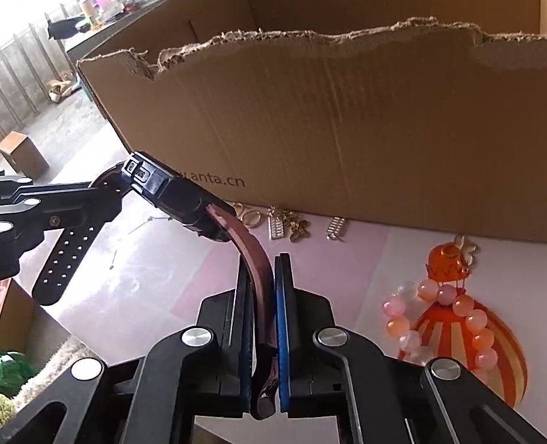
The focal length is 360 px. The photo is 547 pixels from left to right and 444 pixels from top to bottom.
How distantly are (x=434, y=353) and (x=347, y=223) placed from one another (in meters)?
0.100

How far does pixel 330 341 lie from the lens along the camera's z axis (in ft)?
0.267

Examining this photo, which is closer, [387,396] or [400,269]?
[387,396]

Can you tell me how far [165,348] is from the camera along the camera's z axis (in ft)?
0.258

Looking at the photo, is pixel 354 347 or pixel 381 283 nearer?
pixel 354 347

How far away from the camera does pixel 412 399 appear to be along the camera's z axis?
70 mm

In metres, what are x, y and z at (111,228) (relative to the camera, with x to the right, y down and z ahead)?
(-0.140, 0.008, 0.289)

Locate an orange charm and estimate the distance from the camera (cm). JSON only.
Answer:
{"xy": [451, 260], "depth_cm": 18.6}

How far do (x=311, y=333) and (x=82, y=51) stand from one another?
163.0 centimetres

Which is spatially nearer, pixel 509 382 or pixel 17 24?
pixel 509 382

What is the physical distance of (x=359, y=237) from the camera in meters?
0.217

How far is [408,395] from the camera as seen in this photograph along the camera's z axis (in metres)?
0.071

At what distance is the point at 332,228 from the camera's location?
8.89 inches

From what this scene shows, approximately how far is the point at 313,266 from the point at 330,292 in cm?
2.1

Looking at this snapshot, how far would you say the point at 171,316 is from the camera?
0.716 ft

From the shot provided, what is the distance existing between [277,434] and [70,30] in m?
2.095

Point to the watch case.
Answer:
(178, 205)

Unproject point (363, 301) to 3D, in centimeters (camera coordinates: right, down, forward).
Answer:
(5.0, 4.5, 19.1)

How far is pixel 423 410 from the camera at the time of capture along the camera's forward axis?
0.221 ft

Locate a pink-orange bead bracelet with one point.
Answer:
(442, 322)

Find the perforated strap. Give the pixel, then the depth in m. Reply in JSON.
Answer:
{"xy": [67, 258], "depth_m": 0.162}
